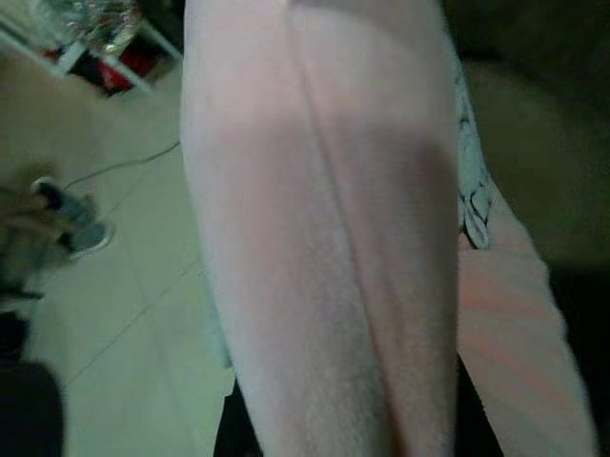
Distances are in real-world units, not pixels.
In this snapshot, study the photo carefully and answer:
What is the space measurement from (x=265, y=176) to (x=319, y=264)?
0.020 metres

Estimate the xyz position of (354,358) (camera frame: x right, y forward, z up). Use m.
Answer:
(0.009, 0.068, -0.024)

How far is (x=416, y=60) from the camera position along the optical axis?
8.8 cm

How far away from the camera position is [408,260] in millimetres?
74

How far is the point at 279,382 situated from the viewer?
70 millimetres

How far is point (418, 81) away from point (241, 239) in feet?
0.174

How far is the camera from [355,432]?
2.60 inches

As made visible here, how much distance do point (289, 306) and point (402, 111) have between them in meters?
0.047

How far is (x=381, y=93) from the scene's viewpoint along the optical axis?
0.267ft

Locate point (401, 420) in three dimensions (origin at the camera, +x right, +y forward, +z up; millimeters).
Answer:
(17, 67, -34)

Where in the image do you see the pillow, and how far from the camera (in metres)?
(324,239), 0.073 metres

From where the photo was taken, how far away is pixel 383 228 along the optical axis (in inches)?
2.93

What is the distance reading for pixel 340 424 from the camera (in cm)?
6.6

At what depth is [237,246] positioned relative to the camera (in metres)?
0.078

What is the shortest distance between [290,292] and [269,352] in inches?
0.46
